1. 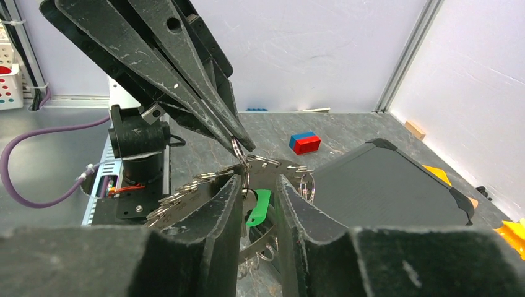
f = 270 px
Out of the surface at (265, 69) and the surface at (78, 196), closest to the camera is the surface at (78, 196).
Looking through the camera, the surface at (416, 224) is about 385 millimeters away.
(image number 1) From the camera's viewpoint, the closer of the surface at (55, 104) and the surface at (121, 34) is the surface at (121, 34).
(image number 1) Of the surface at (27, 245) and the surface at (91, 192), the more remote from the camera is the surface at (91, 192).
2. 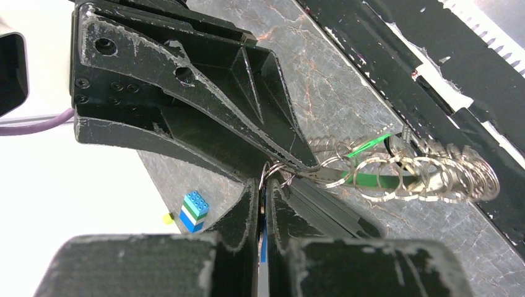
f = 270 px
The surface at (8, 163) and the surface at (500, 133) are 1041 millimeters apart.
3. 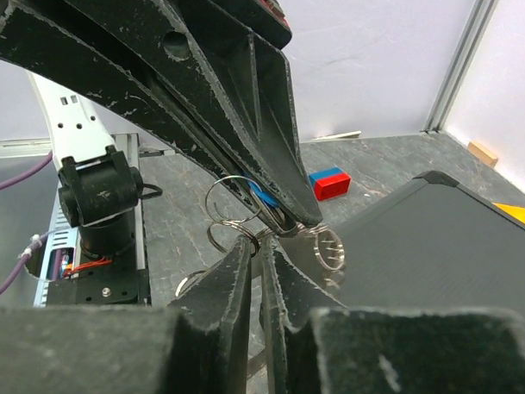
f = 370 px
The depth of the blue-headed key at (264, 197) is 137 millimeters.
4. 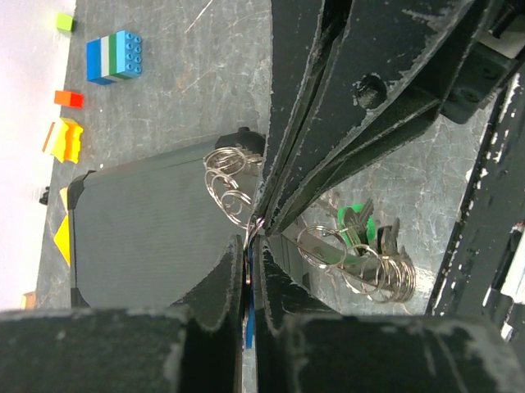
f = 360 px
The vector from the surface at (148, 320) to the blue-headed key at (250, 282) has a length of 65 millimeters.
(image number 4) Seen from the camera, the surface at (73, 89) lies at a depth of 661 millimeters.
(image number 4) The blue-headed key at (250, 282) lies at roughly 97 millimeters from the camera.
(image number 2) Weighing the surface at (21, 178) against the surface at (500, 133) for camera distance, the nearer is the surface at (500, 133).
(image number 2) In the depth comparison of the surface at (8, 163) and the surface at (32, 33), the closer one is the surface at (32, 33).
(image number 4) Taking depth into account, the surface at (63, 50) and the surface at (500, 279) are 782 millimeters apart.
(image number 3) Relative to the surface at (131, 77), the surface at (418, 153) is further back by 678 millimeters.
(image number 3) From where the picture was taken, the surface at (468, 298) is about 373 millimeters away.
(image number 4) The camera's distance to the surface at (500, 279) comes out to 340 millimeters.
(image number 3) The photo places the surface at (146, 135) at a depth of 751 millimeters.
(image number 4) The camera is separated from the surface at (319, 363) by 31 millimeters.
